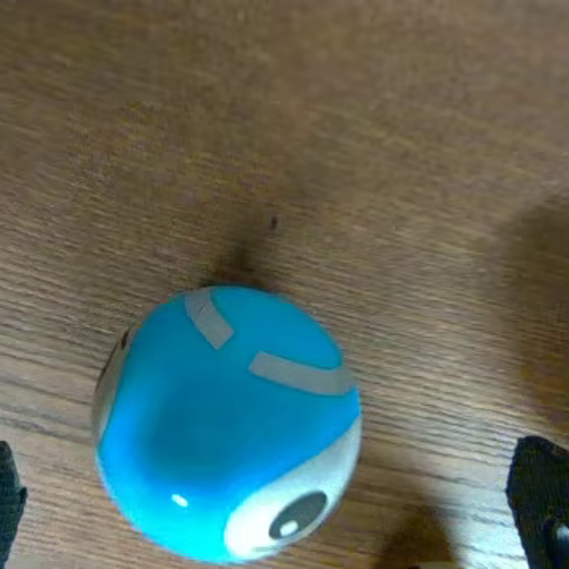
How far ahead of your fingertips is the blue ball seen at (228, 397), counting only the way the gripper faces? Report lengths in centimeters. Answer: 0.7 cm
